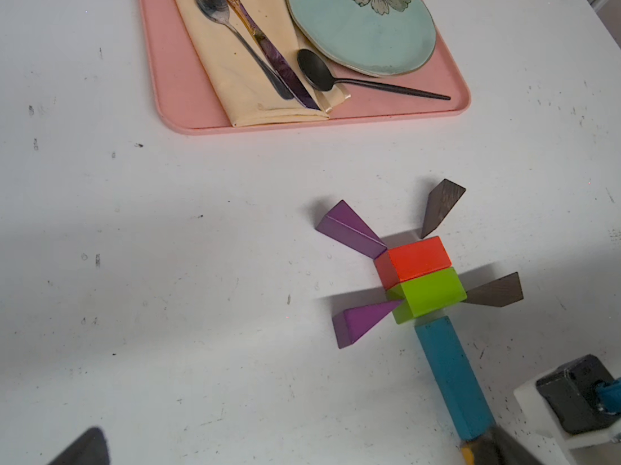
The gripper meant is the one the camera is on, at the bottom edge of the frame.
[request] State whether the blue bar near (468,406) appears left or right of the gripper.
[reply] right
[request] 13 cm forward along the gripper axis — would that still leave it short of the green block near (434,290)? Return a boolean.
[reply] True
[request] how far till the fingertips are even with the blue bar near (468,406)
Answer in cm. Digits only.
[reply] 15.8
[request] How far are the pincers' tips from the red block near (411,260) in cm? Digits only.
[reply] 27.2
